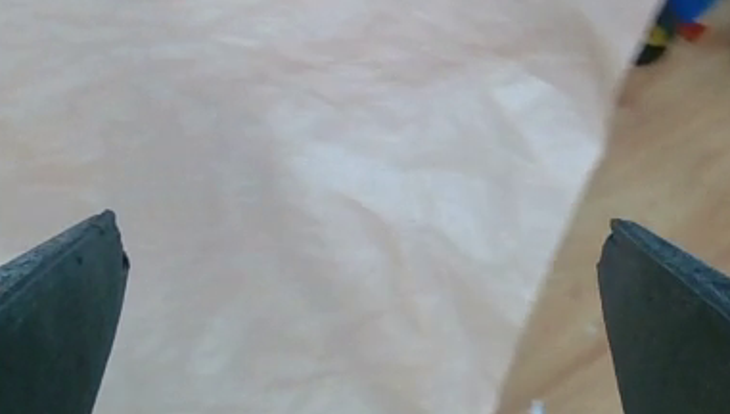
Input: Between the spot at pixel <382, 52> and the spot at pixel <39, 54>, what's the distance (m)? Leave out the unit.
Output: 0.207
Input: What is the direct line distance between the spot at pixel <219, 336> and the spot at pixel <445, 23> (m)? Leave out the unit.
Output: 0.253
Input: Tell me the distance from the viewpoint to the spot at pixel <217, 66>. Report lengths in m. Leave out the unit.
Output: 0.497
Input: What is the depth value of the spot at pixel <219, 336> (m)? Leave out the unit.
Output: 0.442
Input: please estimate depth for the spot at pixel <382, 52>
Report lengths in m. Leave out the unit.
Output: 0.527
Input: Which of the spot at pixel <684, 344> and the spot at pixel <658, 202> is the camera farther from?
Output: spot at pixel <658, 202>
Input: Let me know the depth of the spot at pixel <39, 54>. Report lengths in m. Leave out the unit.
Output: 0.470
